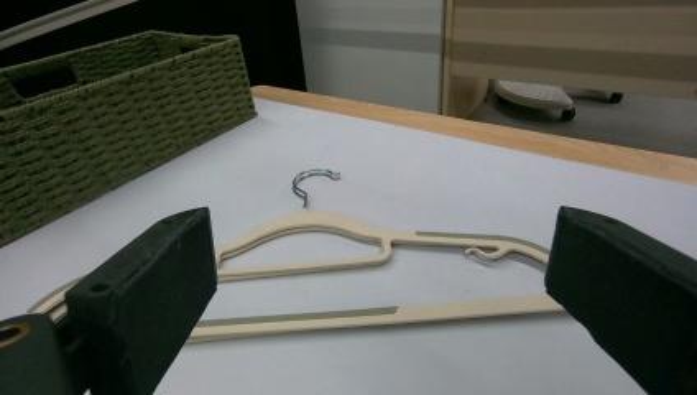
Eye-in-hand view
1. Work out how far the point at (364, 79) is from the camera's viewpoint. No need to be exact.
172 cm.
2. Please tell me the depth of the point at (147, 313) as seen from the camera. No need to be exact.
6 cm.
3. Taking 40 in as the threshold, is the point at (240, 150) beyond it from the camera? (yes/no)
No.
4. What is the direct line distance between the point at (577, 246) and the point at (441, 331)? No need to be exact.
17 cm.
